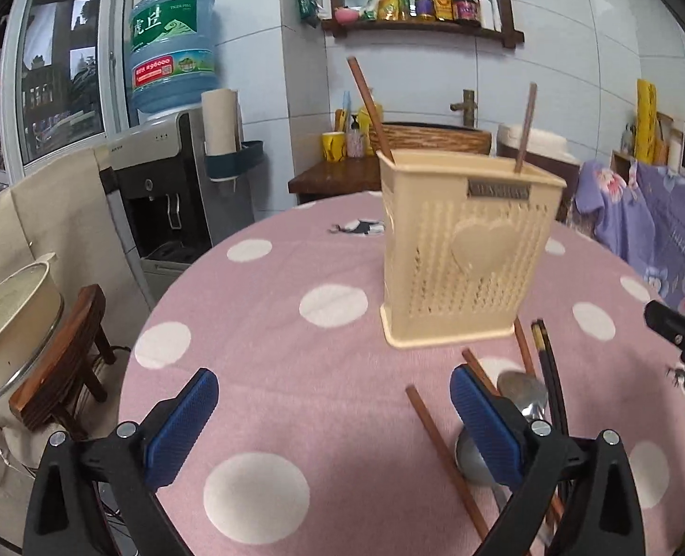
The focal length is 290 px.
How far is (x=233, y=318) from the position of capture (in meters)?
0.289

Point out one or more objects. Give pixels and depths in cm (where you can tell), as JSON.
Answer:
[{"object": "pink dotted counter", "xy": [258, 361], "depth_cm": 23.9}, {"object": "spoon", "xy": [520, 390], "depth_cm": 18.7}, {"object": "brown chopstick", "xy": [442, 455], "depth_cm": 15.8}, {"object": "cream holder", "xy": [466, 252], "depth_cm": 19.3}, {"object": "water bottle", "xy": [171, 45]}]

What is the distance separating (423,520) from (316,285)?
0.871 ft

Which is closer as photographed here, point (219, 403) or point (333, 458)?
point (333, 458)

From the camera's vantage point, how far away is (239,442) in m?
0.173

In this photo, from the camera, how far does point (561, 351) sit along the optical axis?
220 mm

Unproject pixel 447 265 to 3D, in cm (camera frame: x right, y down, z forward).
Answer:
(7.6, -0.9, 20.0)

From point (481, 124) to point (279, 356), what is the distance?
113.6 cm

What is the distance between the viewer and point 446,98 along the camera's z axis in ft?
2.979

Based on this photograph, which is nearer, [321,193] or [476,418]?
[476,418]

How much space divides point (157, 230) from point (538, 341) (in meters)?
0.952

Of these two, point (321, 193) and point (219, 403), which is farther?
point (321, 193)

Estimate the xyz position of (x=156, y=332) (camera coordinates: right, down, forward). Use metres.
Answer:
(-0.207, 0.060, 0.270)

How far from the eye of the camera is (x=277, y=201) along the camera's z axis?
88.9 cm

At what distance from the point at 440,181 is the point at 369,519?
21.0cm

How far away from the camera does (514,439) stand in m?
0.060

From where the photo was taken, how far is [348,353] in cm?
24.5

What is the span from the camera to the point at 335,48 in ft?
2.907
